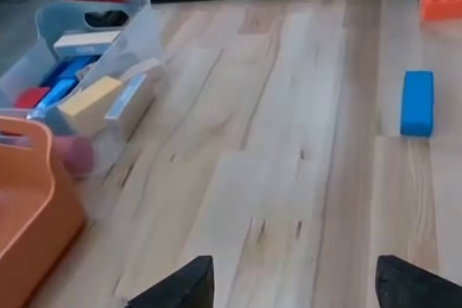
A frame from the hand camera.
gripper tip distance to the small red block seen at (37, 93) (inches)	15.4
